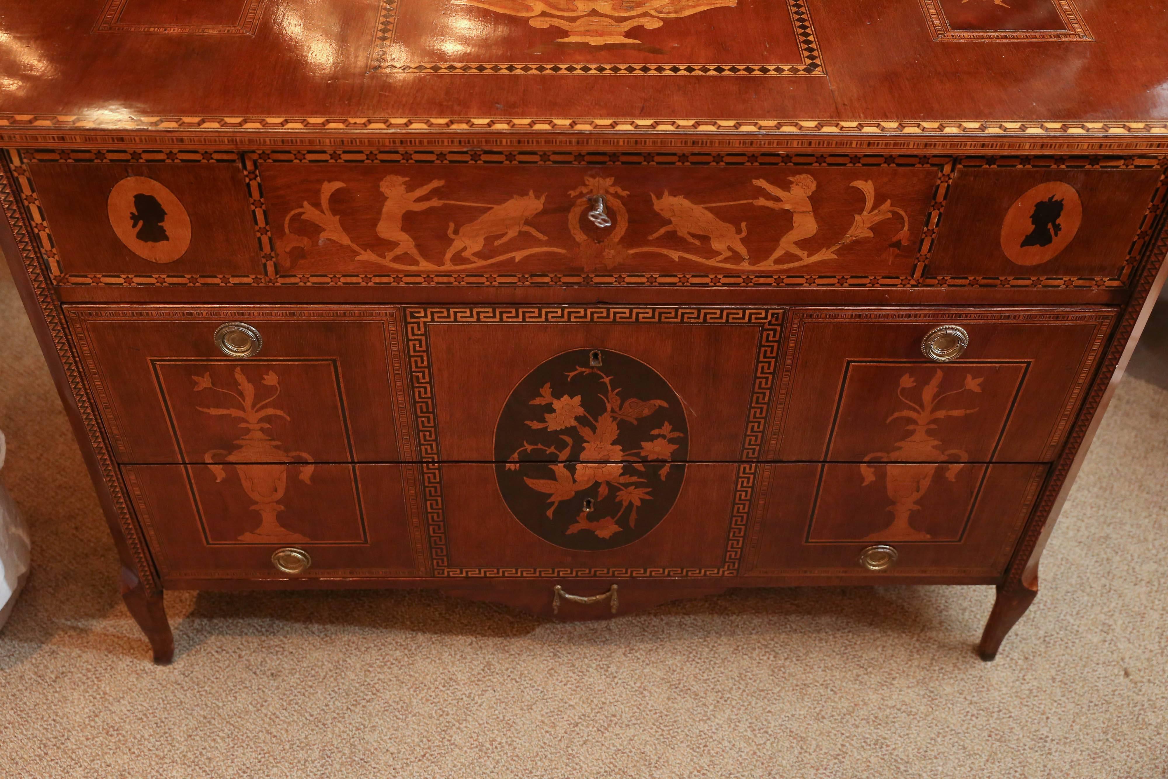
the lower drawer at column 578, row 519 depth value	5.6 feet
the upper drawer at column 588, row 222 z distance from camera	4.8 feet
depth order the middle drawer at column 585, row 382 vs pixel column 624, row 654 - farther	Pixel column 624, row 654
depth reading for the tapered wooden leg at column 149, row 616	5.9 feet
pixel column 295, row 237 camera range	4.8 feet
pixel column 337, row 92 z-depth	4.7 feet
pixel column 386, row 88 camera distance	4.7 feet
